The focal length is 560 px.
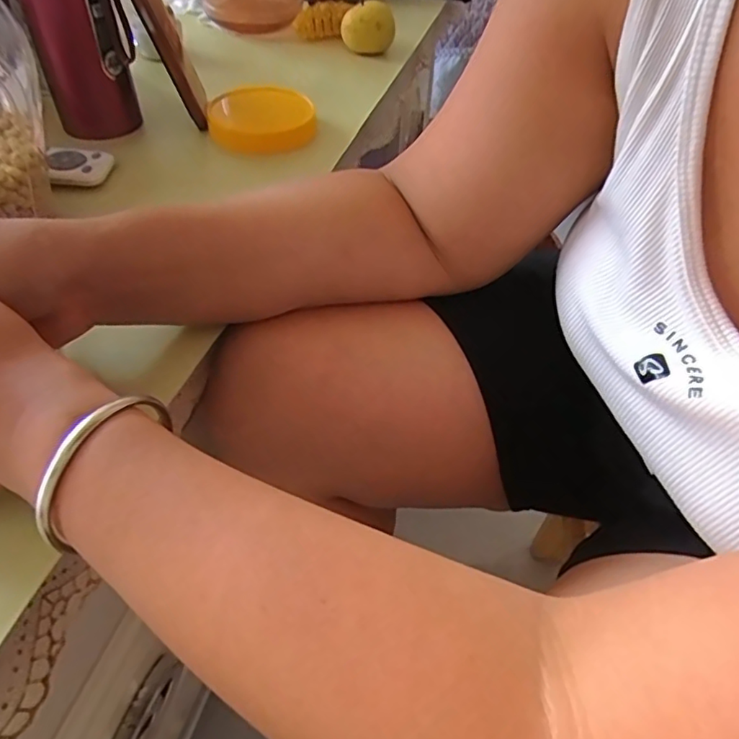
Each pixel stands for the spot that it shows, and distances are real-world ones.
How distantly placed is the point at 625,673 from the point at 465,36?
131.4 cm

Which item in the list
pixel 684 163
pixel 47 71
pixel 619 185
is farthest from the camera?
pixel 47 71

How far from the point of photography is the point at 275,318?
0.333 m

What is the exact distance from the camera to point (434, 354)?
0.347m

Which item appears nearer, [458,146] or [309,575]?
[309,575]

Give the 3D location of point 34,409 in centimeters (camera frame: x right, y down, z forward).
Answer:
(-12.2, 1.5, 20.2)

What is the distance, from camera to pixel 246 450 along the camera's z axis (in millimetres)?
338

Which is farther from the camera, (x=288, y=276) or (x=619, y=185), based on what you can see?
(x=288, y=276)

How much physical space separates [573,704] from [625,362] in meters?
0.180

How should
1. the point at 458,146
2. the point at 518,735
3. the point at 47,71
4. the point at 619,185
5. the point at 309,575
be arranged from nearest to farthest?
1. the point at 518,735
2. the point at 309,575
3. the point at 619,185
4. the point at 458,146
5. the point at 47,71

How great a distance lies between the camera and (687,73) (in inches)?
8.68

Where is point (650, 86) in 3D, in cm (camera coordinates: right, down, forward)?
(11.9, -12.0, 23.6)

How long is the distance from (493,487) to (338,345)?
0.574 feet

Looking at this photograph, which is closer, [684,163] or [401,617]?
[401,617]

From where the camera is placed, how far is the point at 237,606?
169mm

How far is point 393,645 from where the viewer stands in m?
0.159

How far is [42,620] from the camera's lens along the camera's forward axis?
252mm

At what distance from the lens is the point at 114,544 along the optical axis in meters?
0.188

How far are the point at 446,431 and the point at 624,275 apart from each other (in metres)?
0.139

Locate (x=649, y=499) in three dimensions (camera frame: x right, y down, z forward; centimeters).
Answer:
(16.7, 7.7, 33.1)

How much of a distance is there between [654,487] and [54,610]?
1.061 feet

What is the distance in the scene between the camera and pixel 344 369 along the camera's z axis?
0.330m

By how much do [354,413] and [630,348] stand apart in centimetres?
15.5
